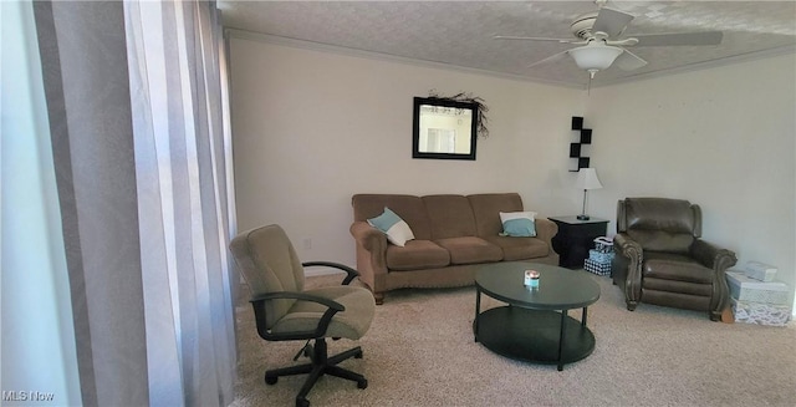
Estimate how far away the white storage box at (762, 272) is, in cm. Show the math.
Edge pixels: (743, 267), (776, 276)
Physical size: about 30.0 cm
Apparent size = sqrt((776 - 743)^2 + (276 - 267)^2) = 34 px
Focal length: about 360 px
Depth = focal length * physical size / apparent size = 360 * 30.0 / 34 = 317.6 cm
